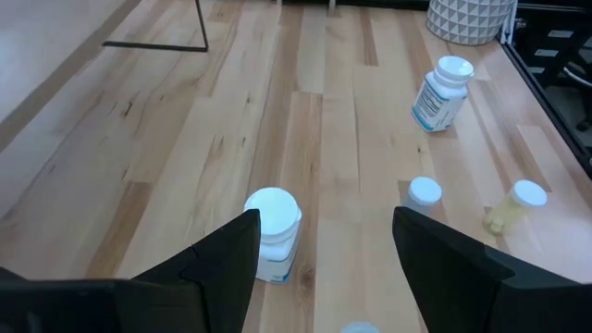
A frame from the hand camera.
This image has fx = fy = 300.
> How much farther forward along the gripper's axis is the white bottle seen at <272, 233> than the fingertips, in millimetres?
Roughly 78 mm
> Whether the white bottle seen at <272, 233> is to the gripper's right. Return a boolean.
False
